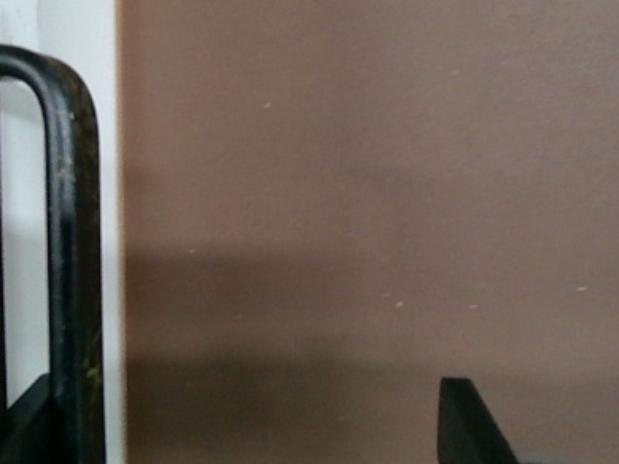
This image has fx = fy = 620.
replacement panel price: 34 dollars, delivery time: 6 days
- What's the depth of the spot at (29, 393) in this frame? A rough figure will do. Reply in plain English.
- 14 cm.
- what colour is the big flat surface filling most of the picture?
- it's brown.
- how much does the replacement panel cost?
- the replacement panel costs 34 dollars.
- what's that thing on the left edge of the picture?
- it's a curved tube-like frame with rounded corners and a worn, scuffed finish.
- farther from camera: the spot @ (70, 269) or the spot at (382, 151)? Reply in plain English.
- The spot at (382, 151) is the more distant one.
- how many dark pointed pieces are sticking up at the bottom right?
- just one
- Let me know the depth of the spot at (172, 350). A rough figure will do. Reply in plain English.
- 30 cm.
- depth from camera for the spot at (594, 13)
A rough figure will do. Reply in plain English.
- I'd say 26 cm.
